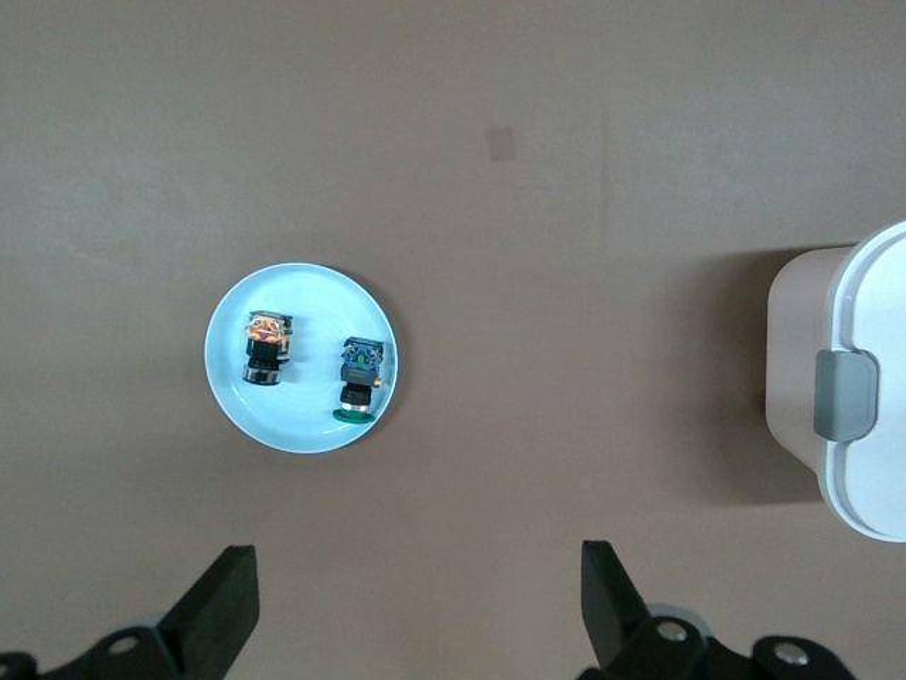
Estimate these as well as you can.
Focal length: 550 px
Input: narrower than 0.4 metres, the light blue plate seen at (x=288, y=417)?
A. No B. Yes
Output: B.
